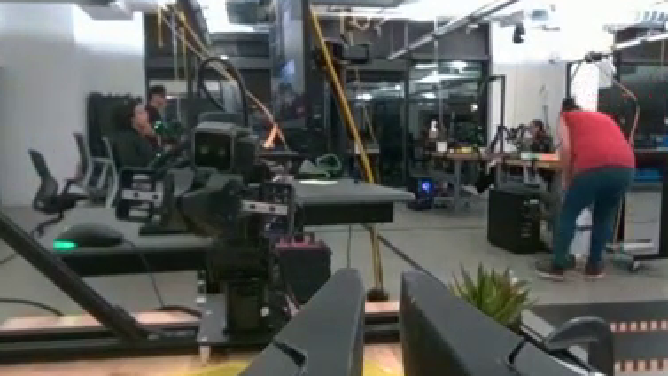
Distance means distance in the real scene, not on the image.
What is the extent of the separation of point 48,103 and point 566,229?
4.894 metres

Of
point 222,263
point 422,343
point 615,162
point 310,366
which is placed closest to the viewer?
point 310,366

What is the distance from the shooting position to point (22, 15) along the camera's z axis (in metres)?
5.589

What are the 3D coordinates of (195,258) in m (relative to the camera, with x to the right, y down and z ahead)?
(-0.267, 0.135, 1.105)

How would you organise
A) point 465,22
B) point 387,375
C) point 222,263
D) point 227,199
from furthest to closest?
point 465,22 > point 222,263 > point 387,375 > point 227,199

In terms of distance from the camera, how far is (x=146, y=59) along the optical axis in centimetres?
553.0

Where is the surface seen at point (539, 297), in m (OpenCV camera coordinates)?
(1.356, 0.720, 3.779)

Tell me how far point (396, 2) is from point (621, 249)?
117.18 inches

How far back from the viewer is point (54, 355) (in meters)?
0.700

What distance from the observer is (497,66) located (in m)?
5.878

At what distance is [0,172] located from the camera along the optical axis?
572.6 centimetres

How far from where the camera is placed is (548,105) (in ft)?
19.334

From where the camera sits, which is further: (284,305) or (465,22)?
(465,22)

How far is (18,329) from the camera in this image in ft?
2.487

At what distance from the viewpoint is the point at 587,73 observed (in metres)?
5.466

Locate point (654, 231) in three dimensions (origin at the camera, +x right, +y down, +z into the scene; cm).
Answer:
(273.3, 37.0, 486.9)

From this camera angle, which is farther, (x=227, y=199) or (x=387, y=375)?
(x=387, y=375)

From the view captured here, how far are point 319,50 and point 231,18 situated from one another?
406.2 centimetres

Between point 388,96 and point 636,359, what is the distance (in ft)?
12.163

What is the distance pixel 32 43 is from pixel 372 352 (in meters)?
5.962

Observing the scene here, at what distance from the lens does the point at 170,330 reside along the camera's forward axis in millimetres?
743

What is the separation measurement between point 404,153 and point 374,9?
146.1 cm

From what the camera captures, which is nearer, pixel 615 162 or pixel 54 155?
pixel 615 162
